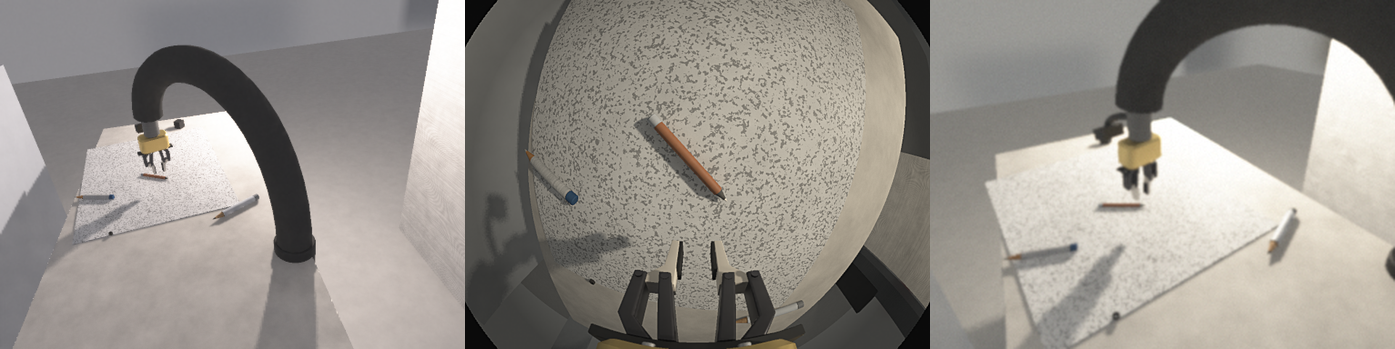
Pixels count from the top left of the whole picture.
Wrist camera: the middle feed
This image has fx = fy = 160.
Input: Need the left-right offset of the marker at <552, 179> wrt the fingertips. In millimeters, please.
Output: 168 mm to the left
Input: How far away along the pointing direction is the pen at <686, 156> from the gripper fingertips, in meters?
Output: 0.042 m
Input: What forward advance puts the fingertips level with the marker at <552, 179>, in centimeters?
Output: 4.2 cm
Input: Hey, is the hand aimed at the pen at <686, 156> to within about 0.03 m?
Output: no
